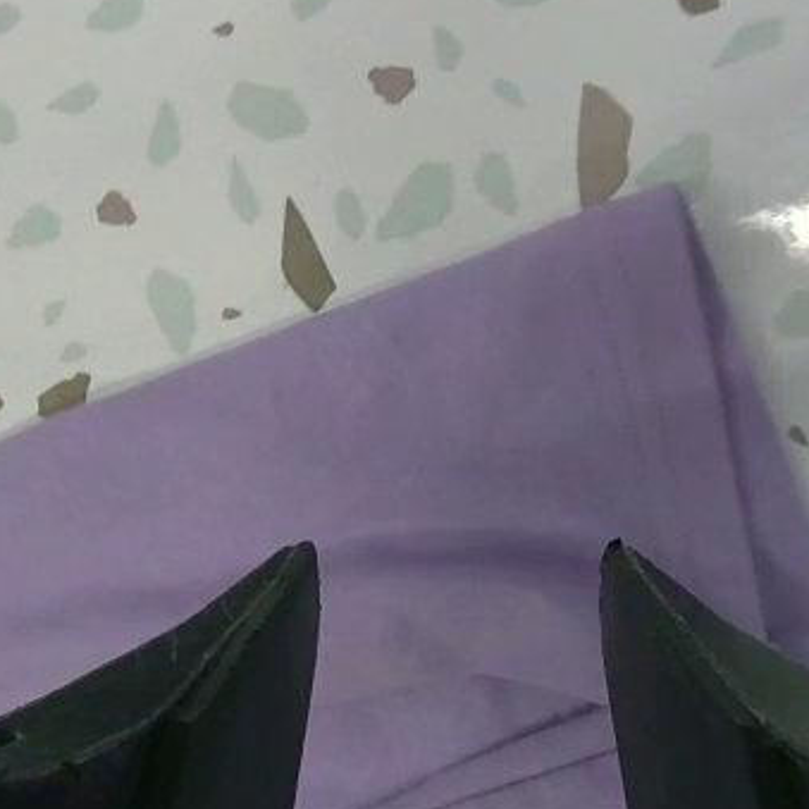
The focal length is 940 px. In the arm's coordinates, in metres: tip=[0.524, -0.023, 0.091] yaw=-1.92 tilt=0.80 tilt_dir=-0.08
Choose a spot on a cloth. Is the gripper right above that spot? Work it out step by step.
Cloth: pixel (545, 399)
Where the gripper would land: (542, 499)
Gap right in the picture ~ 0.000 m
Gap up in the picture ~ 0.023 m
Picture right, in the arm's axes = (cos(yaw), sin(yaw)) = (cos(-1.92), sin(-1.92)) = (-0.342, -0.940)
Picture up, in the arm's axes = (-sin(yaw), cos(yaw)) = (0.940, -0.342)
Move = gap right * picture right + gap up * picture up = 0.000 * (-0.342, -0.940) + 0.023 * (0.940, -0.342) = (0.022, -0.008) m
Goal = tip + move = (0.524, -0.023) + (0.022, -0.008) = (0.546, -0.031) m
Distance to move = sqrt(0.022**2 + (-0.008)**2) = 0.023 m
Lined up (within 0.02 m)? 0.023 >= 0.02, so no
